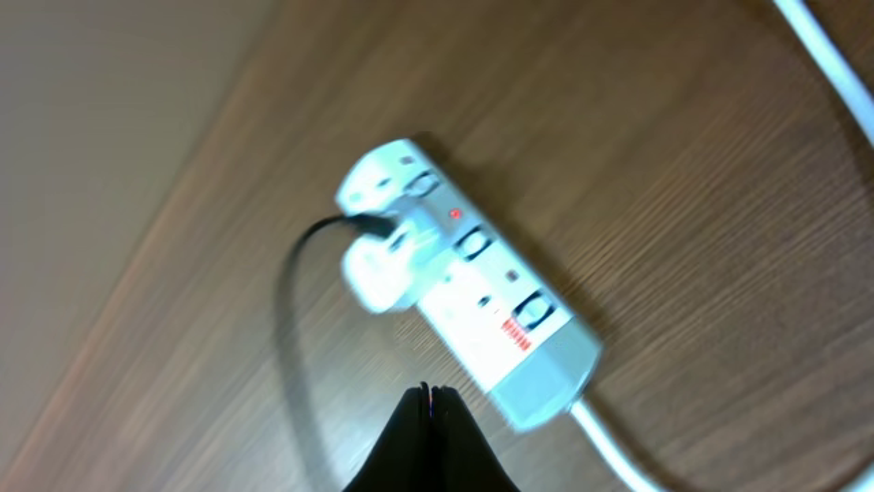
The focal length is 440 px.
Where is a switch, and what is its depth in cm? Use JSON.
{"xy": [536, 309], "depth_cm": 24.8}
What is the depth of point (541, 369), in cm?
24.0
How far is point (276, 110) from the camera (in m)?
0.402
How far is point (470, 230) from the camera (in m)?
0.274
